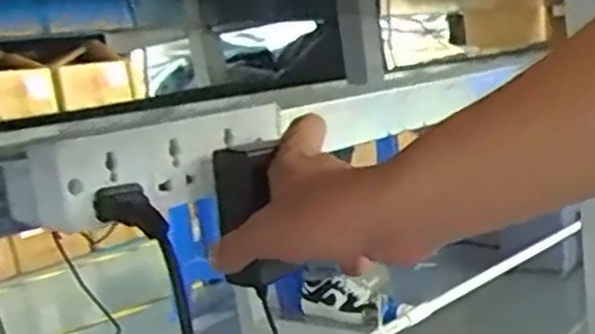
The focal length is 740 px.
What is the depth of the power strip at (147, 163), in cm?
43.8
